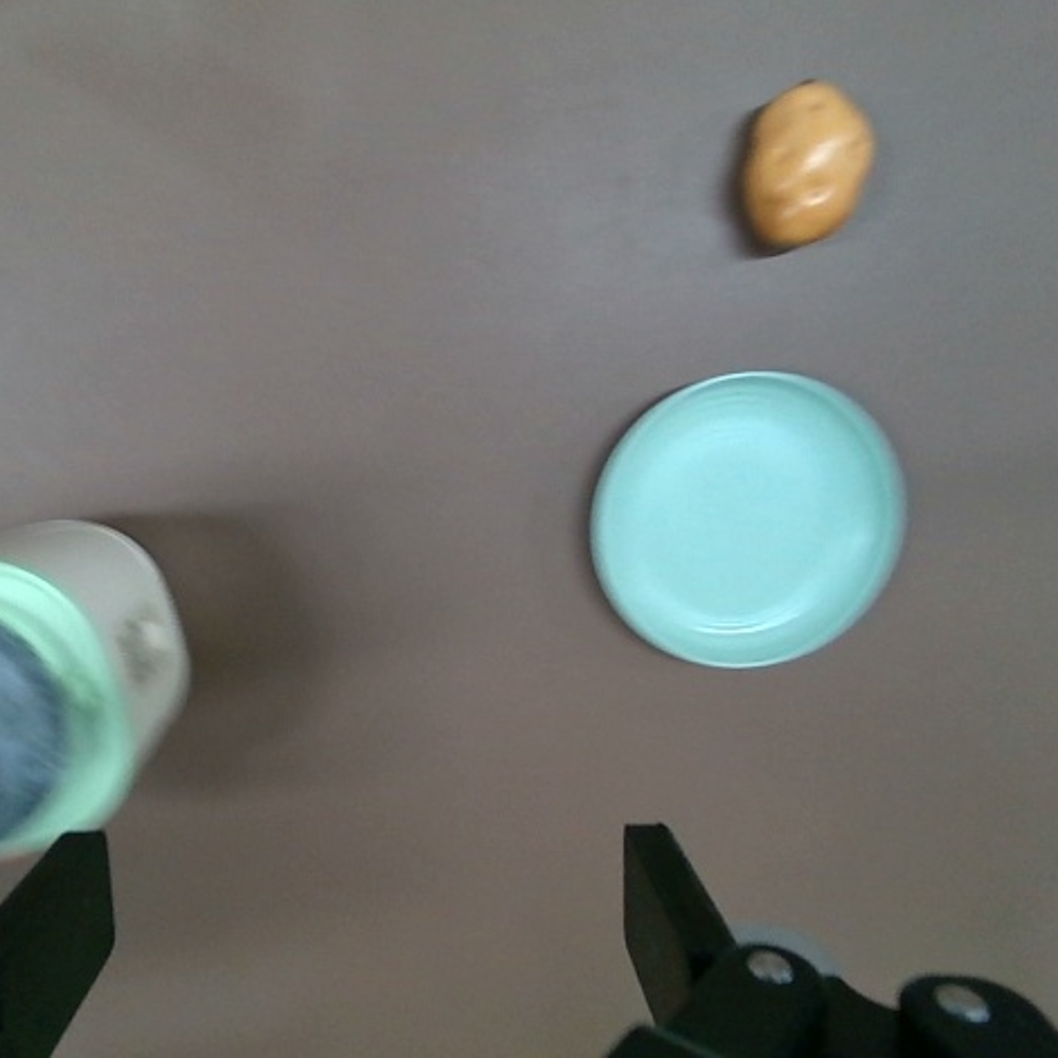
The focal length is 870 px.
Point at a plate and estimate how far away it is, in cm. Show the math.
Pixel: (748, 518)
Endpoints: (590, 519), (906, 519)
Apparent span = 906 − 590 = 316 px
Actual span ≈ 20.7 cm
Distance = focal length × actual span ÷ apparent span = 870 × 20.7 ÷ 316 = 57.0 cm
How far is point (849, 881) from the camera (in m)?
0.64
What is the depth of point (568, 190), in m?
0.55
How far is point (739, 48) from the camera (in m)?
0.53
